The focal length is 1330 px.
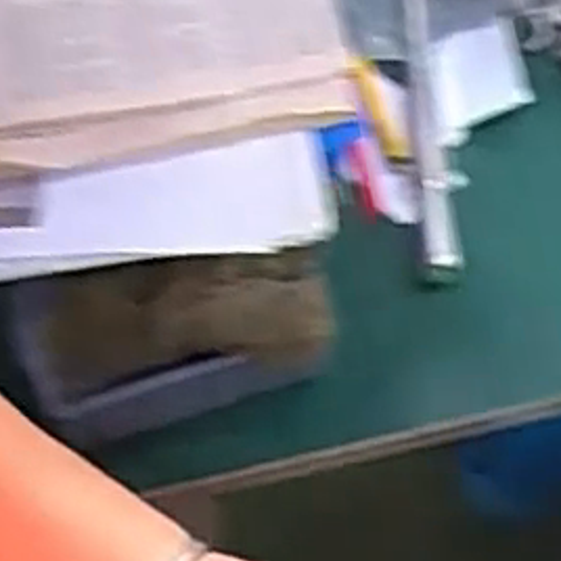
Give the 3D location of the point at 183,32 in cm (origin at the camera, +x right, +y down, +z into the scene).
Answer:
(-5.4, -13.8, 75.4)

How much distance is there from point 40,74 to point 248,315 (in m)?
0.187

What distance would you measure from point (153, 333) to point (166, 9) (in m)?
0.196

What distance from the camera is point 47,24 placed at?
76.7 cm

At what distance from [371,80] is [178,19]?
14.0 cm

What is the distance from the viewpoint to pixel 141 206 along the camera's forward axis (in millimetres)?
685

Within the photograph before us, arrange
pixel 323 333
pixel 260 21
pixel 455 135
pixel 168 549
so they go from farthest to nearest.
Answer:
pixel 455 135, pixel 260 21, pixel 323 333, pixel 168 549

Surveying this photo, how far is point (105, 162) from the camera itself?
70.4 cm

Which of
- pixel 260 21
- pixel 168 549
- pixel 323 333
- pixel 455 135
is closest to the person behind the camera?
pixel 168 549

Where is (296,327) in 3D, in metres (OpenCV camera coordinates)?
(0.008, 0.024, 0.673)

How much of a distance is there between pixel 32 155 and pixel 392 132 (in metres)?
0.234

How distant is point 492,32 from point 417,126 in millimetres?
104

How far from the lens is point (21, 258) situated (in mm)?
677

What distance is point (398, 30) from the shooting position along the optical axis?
89.3 centimetres

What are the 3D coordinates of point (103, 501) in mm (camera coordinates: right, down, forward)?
(-57, 71, 432)

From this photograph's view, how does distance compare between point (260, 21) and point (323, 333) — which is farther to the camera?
point (260, 21)

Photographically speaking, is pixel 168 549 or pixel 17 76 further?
pixel 17 76

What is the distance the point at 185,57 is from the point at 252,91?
1.91 inches

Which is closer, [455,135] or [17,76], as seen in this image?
[17,76]

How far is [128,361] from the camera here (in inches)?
27.31

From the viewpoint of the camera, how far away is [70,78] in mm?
738

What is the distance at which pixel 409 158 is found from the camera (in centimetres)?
81.1

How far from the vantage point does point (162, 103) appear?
2.372 feet
